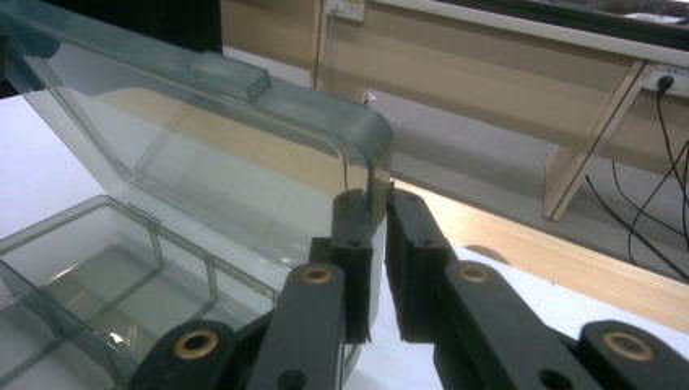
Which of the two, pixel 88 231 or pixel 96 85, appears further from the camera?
pixel 88 231

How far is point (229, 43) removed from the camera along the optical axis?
5.953 feet

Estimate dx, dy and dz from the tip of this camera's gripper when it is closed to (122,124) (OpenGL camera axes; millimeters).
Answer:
(-119, 42, -63)

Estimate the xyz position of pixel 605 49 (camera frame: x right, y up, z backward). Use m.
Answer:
(0.825, 0.459, -1.106)

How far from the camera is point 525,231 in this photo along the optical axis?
361 millimetres

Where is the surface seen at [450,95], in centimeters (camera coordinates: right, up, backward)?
(44.6, 41.6, -147.0)

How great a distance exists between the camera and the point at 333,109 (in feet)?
0.297

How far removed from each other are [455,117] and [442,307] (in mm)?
2441

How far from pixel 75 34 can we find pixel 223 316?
16.1cm

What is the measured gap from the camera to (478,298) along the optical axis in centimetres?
6.1

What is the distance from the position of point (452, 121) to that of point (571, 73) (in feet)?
3.486

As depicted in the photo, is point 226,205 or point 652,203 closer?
point 226,205

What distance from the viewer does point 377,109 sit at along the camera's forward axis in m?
2.268

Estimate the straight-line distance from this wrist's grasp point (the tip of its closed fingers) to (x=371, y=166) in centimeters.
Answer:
2.6

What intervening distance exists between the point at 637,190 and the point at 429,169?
41.86 inches

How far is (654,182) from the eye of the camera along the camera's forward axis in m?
1.852

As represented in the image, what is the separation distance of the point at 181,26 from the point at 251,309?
137.6 centimetres

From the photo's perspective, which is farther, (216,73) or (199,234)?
(199,234)

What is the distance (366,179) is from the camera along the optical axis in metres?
0.094

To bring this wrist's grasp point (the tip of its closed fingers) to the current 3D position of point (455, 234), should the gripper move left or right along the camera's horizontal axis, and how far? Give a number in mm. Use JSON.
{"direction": "right", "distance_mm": 100}

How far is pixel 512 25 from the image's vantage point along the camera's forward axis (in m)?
1.168

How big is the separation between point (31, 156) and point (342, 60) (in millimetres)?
1429

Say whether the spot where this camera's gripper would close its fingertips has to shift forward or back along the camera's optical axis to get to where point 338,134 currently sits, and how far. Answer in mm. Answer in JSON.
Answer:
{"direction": "back", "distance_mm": 24}

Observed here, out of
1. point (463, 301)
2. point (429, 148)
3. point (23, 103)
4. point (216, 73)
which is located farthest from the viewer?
point (429, 148)

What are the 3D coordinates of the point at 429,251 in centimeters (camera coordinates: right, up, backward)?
(1.9, -1.2, -7.6)

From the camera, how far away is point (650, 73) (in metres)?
1.116

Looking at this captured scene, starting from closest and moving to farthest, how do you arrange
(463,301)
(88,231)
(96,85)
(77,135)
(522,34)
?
(463,301)
(96,85)
(77,135)
(88,231)
(522,34)
